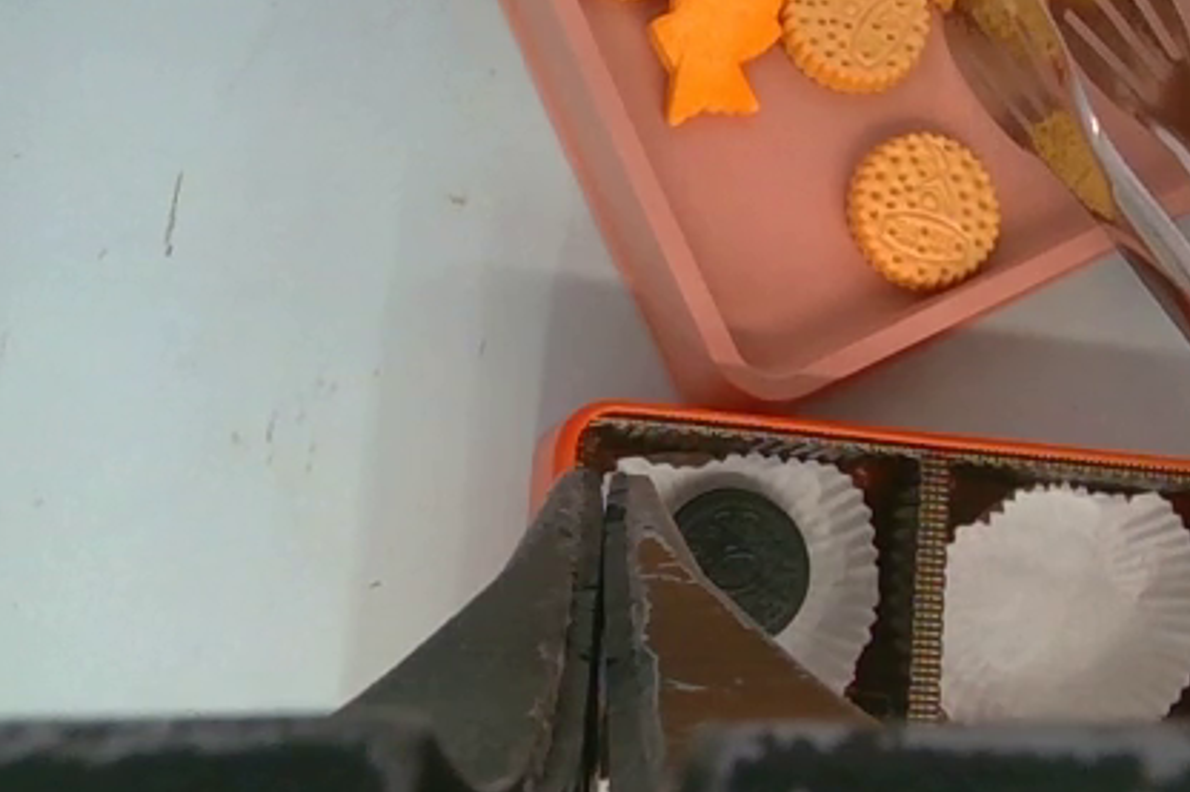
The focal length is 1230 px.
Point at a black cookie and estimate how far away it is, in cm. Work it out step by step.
Location: (742, 536)
Edge pixels: (694, 497), (804, 597)
Span in pixels = √((804 - 694)² + (597 - 497)²) = 149 px
Real span ≈ 4.4 cm
Distance from the camera = focal length × real span / span in pixels = 1230 × 4.4 / 149 = 36.3 cm
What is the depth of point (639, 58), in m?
0.384
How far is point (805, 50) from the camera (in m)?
0.379
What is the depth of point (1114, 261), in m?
0.415
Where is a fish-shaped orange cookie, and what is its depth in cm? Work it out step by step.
Location: (716, 30)
Edge pixels: (667, 14), (770, 48)
Span in pixels = √((770 - 667)² + (48 - 14)²) = 108 px
Real span ≈ 3.4 cm
Distance from the camera = focal length × real span / span in pixels = 1230 × 3.4 / 108 = 38.7 cm
